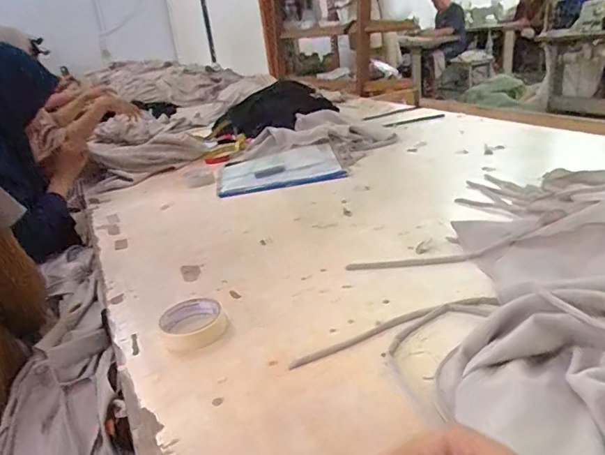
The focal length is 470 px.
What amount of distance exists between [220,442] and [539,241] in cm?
49.3

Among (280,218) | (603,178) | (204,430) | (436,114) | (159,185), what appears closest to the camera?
(204,430)

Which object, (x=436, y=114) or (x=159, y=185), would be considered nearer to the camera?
(x=159, y=185)

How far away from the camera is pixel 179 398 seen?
1.703 ft

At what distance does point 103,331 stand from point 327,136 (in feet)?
2.75

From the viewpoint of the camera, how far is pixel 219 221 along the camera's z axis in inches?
39.10

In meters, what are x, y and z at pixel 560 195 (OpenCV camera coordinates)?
(0.436, -0.055, 0.799)

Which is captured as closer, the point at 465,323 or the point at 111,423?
the point at 465,323

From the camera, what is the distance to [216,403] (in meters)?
0.51

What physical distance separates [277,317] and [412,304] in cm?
17.9

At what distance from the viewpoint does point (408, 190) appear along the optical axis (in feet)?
3.34

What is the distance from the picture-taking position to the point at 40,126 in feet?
4.85

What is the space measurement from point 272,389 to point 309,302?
174 mm

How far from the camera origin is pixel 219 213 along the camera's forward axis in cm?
104.4

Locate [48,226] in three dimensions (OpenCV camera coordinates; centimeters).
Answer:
(-66.1, -0.3, 122.7)

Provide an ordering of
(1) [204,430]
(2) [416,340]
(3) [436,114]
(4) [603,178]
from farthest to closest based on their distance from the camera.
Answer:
(3) [436,114] > (4) [603,178] > (2) [416,340] > (1) [204,430]

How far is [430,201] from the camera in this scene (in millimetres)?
934

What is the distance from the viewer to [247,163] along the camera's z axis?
51.38 inches

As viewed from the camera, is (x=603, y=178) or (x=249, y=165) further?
(x=249, y=165)

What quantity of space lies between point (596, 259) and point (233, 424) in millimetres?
478

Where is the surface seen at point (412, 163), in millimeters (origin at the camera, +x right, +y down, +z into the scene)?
(279, -161, 1190)

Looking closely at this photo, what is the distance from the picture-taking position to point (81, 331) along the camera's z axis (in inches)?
27.58

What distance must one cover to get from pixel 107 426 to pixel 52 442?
0.242 ft
